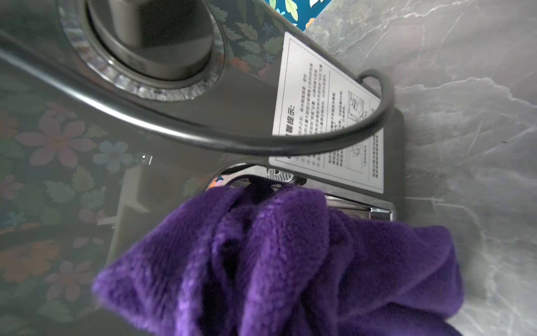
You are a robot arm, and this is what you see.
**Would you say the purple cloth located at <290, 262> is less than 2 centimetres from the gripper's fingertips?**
no

